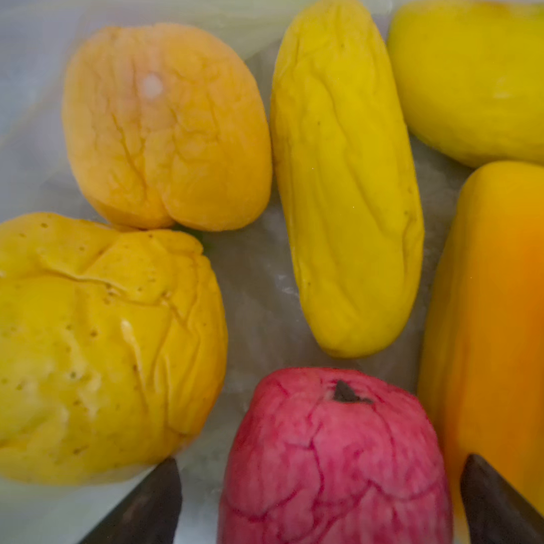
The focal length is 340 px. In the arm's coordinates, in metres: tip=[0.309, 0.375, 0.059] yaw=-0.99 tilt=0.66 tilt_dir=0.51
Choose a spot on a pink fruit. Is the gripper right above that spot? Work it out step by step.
Pink fruit: pixel (333, 509)
Where the gripper would land: (314, 475)
Offset right in the picture: about 0.003 m
Offset up in the picture: about -0.001 m
Picture right, in the arm's axes = (cos(yaw), sin(yaw)) = (cos(-0.99), sin(-0.99)) = (0.549, -0.836)
Picture up, in the arm's axes = (-sin(yaw), cos(yaw)) = (0.836, 0.549)
Move = offset right * picture right + offset up * picture up = 0.003 * (0.549, -0.836) + (-0.001) * (0.836, 0.549) = (0.001, -0.003) m
Target = tip + move = (0.309, 0.375) + (0.001, -0.003) = (0.310, 0.372) m
Distance to move = sqrt(0.001^2 + (-0.003)^2) = 0.003 m
Lined up (within 0.02 m)? 0.003 < 0.02, so yes
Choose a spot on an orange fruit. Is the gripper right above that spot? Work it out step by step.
Orange fruit: pixel (521, 311)
Where the gripper would land: (314, 475)
Offset right in the picture: about 0.061 m
Offset up in the picture: about 0.042 m
Picture right, in the arm's axes = (cos(yaw), sin(yaw)) = (cos(-0.99), sin(-0.99)) = (0.549, -0.836)
Picture up, in the arm's axes = (-sin(yaw), cos(yaw)) = (0.836, 0.549)
Move = offset right * picture right + offset up * picture up = 0.061 * (0.549, -0.836) + 0.042 * (0.836, 0.549) = (0.069, -0.028) m
Target = tip + move = (0.309, 0.375) + (0.069, -0.028) = (0.378, 0.347) m
Distance to move = sqrt(0.069^2 + (-0.028)^2) = 0.074 m
Lined up (within 0.02 m)? 0.074 >= 0.02, so no
